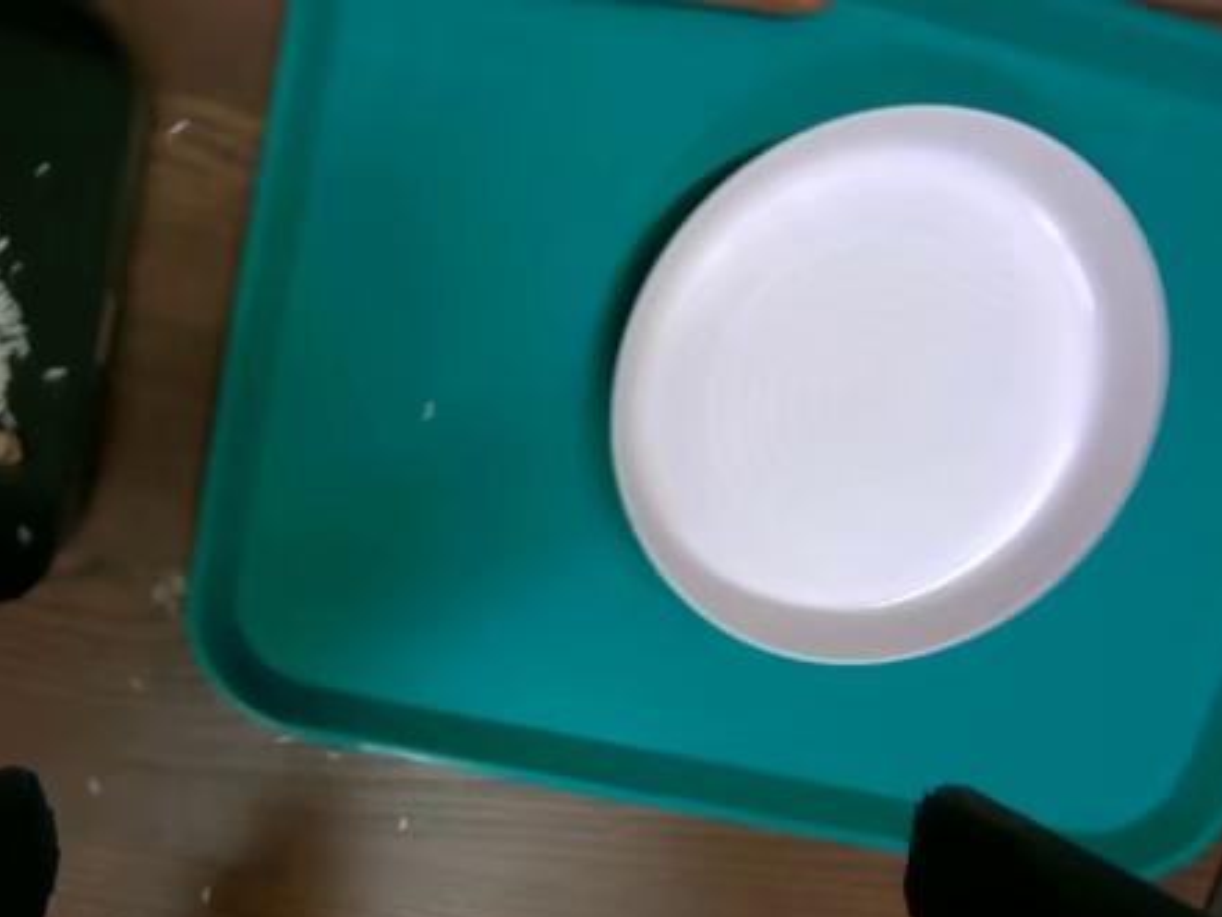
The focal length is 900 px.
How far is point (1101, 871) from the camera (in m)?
0.072
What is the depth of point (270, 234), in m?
0.292
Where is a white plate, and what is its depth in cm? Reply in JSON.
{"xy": [890, 389], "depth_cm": 31.8}
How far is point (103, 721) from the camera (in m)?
0.340
